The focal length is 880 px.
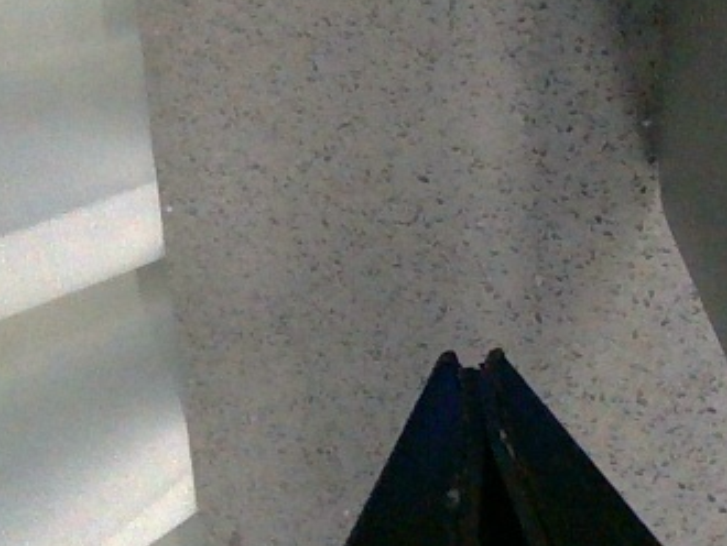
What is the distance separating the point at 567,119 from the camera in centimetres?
26.6

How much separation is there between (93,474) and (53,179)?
138mm

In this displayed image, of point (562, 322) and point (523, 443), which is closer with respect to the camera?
point (523, 443)

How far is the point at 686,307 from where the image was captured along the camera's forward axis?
262 mm

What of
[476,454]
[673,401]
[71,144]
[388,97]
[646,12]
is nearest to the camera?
[476,454]

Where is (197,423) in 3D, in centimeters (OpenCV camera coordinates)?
(-8.1, 7.3, 43.7)

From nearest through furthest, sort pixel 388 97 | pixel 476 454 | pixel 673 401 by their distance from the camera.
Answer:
pixel 476 454
pixel 673 401
pixel 388 97

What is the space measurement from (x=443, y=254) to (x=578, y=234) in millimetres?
53

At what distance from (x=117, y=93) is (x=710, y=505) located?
28.8cm

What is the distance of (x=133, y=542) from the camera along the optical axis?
42.9cm

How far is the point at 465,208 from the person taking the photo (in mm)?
299

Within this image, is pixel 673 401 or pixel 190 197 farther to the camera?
pixel 190 197

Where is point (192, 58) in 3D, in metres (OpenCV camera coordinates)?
(-0.071, -0.089, 0.361)

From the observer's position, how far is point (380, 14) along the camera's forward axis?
29.6 centimetres

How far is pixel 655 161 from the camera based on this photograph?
0.832ft

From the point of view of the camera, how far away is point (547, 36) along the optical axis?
26.1 centimetres

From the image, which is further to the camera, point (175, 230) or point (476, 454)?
point (175, 230)

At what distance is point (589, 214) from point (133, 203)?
0.687 feet

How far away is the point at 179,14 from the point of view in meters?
0.358

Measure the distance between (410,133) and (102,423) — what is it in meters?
0.212

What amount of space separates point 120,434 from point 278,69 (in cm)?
19.5

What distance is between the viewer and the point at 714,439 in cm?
27.0

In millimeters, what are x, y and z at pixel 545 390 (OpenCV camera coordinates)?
(62, 40, 302)
